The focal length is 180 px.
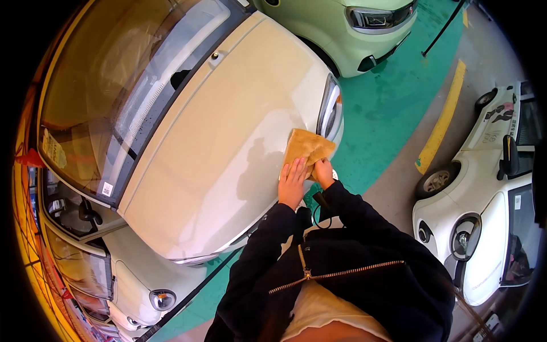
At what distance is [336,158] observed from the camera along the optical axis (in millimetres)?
1338

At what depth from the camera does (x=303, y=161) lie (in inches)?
21.97

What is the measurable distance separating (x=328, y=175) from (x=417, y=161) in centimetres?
121.5

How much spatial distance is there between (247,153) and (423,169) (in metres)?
1.441

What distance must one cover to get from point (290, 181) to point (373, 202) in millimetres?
1073

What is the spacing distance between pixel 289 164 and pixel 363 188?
3.234 feet

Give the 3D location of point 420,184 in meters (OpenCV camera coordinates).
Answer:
(1.146, 0.010, 1.084)

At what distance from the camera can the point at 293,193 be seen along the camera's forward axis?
0.542m

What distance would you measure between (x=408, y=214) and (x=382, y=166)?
0.456 metres

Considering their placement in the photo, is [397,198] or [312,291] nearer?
[312,291]

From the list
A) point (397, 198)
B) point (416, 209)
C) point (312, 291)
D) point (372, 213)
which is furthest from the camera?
point (397, 198)

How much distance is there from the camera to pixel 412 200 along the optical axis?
1112mm

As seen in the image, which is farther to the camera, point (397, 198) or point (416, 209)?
point (397, 198)

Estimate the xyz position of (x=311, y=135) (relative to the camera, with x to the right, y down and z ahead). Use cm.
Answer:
(9.9, -14.5, 51.5)

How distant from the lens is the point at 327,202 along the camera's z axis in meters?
0.518

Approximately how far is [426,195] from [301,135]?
45.51 inches

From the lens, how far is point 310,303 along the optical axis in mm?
188

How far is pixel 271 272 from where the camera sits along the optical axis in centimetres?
30.1

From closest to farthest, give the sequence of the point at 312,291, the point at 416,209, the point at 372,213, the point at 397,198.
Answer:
the point at 312,291
the point at 372,213
the point at 416,209
the point at 397,198

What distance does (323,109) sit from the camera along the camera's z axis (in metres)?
0.506

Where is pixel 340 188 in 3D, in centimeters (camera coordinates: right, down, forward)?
(17.6, 1.4, 48.5)

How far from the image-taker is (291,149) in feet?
1.748
